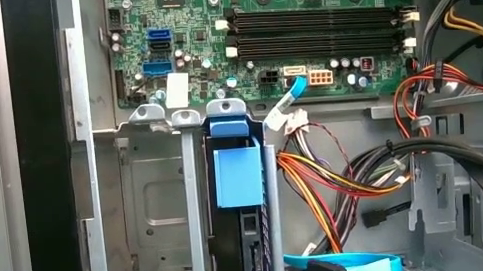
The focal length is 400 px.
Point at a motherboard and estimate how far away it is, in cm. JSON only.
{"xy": [228, 7], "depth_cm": 31.3}
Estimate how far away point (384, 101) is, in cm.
34.1
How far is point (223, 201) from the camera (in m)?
0.18
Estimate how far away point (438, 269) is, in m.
0.33
